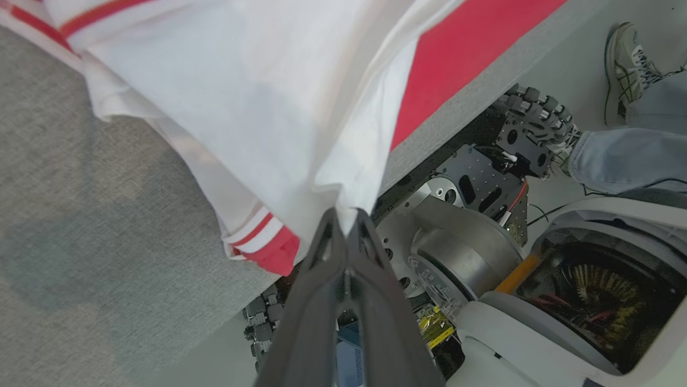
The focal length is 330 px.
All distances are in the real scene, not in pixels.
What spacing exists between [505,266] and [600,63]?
2.111 ft

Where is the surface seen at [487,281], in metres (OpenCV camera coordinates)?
(0.163, 0.100, 0.379)

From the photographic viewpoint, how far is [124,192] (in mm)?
140

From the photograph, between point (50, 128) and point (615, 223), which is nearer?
point (50, 128)

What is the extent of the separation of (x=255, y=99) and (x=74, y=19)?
0.060m

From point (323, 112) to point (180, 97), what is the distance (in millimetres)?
53

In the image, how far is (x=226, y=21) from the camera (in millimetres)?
118

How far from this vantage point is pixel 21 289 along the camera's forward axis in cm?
13.9

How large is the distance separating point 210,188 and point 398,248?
0.371 metres

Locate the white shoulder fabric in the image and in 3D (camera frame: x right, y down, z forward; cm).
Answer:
(273,85), at (-2.8, -4.3, 12.9)

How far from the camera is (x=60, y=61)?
0.113 meters

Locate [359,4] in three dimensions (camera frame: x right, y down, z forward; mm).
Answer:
(6, -79, 133)

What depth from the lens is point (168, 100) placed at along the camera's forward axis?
11.4 cm

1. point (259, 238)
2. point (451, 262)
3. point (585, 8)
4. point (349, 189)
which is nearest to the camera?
point (349, 189)

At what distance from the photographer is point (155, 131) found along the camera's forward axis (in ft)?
0.446

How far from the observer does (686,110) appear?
24.47 inches

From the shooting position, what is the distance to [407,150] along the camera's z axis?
0.227 meters

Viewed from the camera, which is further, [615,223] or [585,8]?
[615,223]
